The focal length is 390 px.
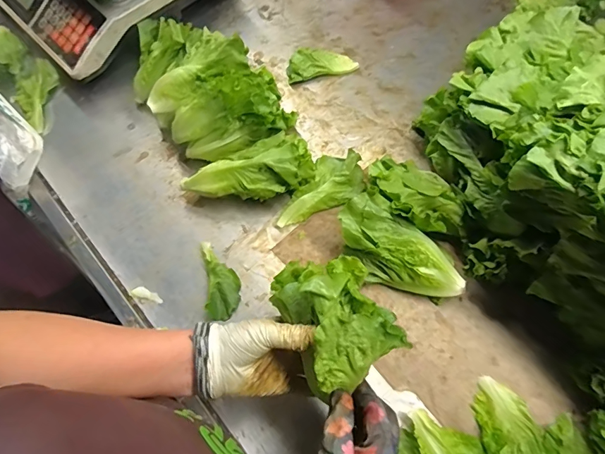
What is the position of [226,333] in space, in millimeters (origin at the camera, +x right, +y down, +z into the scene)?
(-70, 98, 365)

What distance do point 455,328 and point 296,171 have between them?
0.28 meters

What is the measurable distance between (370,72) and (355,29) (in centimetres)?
9.5

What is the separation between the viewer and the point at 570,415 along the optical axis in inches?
17.29

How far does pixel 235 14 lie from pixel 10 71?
370 mm

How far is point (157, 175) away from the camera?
0.56m

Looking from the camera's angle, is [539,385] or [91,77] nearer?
[539,385]

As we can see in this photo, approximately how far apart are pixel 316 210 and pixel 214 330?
0.23 m

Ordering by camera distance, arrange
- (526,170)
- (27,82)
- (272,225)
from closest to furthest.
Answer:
1. (526,170)
2. (272,225)
3. (27,82)

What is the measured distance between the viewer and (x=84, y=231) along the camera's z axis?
1.727 ft

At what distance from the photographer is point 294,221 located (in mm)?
527

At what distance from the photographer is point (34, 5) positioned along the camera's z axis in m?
0.62

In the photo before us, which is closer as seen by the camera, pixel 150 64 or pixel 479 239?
pixel 479 239

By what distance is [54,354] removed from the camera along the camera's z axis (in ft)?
1.05

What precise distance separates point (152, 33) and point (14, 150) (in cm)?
26.6

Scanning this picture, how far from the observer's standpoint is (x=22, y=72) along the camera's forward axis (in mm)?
623

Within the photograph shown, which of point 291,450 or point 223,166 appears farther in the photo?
point 223,166

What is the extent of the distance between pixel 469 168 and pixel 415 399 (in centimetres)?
27.8

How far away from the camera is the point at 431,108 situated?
1.703 ft

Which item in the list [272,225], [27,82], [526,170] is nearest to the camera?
[526,170]

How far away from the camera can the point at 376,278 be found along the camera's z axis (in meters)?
0.49

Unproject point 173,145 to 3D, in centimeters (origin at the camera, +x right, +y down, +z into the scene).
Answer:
(-18.8, -11.9, 57.6)

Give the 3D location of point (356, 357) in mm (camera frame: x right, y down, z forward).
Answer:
(46, 112, 338)
